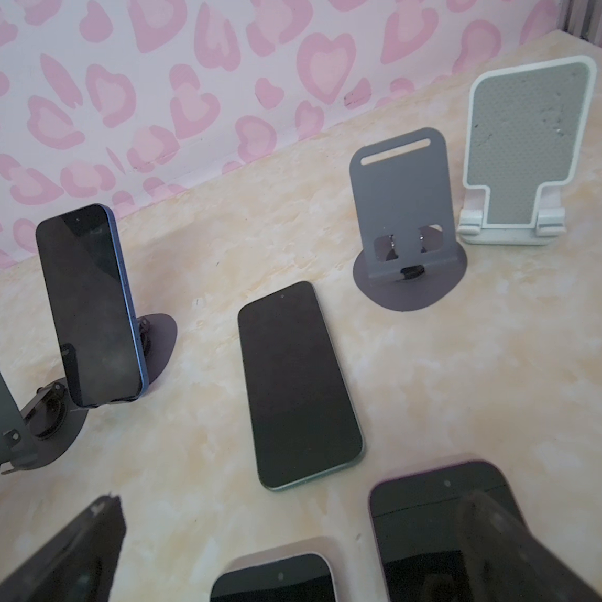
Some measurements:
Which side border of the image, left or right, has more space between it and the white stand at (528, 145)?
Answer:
left
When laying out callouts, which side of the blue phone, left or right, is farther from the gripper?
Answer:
left
